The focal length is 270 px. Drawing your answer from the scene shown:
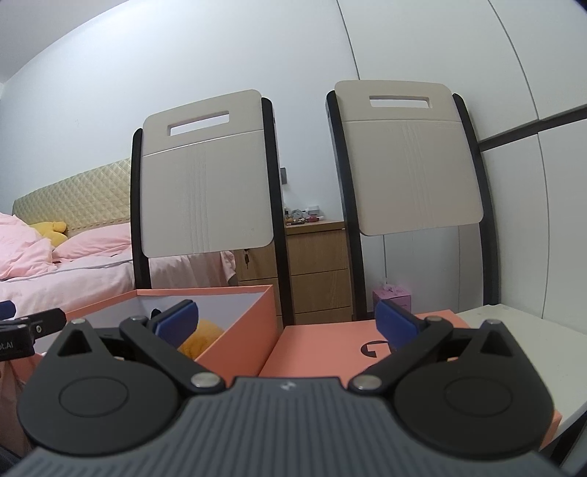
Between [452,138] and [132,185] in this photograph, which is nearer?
[452,138]

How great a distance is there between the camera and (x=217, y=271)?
1126mm

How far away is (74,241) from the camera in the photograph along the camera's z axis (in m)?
0.92

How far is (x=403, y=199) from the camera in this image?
0.49m

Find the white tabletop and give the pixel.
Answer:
(532, 330)

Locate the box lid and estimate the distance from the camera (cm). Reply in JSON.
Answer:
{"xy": [323, 349], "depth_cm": 36.6}

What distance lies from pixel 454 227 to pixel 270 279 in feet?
2.08

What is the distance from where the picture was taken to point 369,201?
1.627ft

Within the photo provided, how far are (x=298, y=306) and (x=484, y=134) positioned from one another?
0.82 metres

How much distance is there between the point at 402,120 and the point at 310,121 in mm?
936

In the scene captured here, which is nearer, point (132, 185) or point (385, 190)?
point (385, 190)

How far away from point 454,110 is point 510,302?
0.45 metres

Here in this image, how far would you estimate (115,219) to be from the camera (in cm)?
127.8

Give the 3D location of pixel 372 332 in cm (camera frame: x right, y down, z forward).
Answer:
(13.5, 14.8, 39.3)

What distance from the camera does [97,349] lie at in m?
0.06

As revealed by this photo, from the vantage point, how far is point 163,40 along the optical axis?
1.36m

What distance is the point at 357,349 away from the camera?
346 millimetres

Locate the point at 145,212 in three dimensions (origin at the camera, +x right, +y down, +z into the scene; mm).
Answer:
(-308, -53, 544)

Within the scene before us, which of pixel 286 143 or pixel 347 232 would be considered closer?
pixel 347 232
